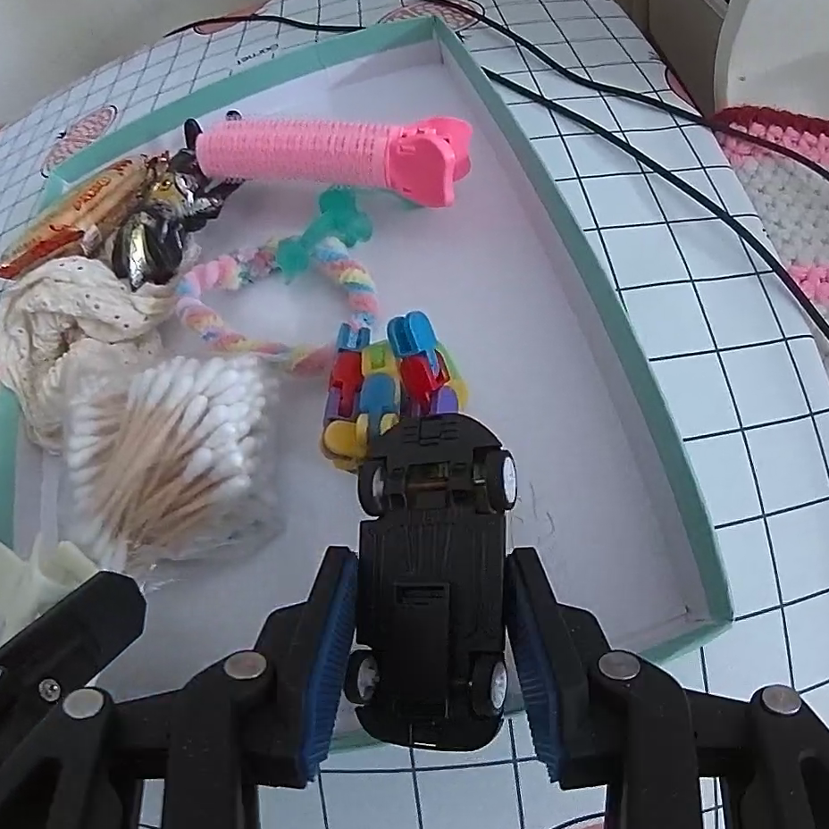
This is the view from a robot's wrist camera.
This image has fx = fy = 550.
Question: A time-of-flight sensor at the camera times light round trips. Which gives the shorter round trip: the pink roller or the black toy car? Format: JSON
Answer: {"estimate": "the black toy car"}

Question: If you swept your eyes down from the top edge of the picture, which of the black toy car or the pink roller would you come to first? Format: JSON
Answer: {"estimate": "the pink roller"}

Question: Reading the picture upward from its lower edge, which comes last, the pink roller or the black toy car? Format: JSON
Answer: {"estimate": "the pink roller"}

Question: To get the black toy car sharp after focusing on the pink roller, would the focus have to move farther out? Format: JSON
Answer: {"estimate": "no"}

